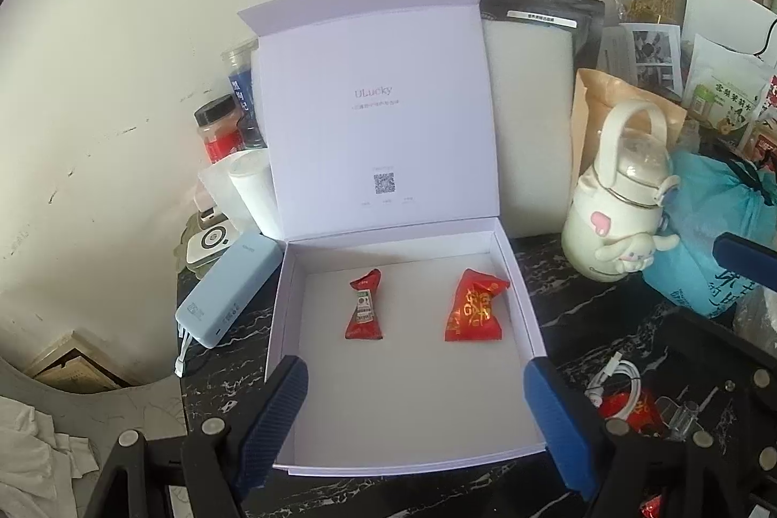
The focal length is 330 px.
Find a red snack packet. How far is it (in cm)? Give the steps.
Pixel: (471, 319)
Edge pixels: (472, 340), (482, 273)
Span in pixels = √((482 - 472)² + (340 - 273)²) = 68 px
Actual span ≈ 6.4 cm
Depth = focal length · actual span / span in pixels = 330 · 6.4 / 68 = 31.1 cm
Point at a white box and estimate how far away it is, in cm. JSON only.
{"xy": [373, 75], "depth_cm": 27.1}
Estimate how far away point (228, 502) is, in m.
0.04
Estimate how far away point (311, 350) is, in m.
0.31
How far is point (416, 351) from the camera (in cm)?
30.3
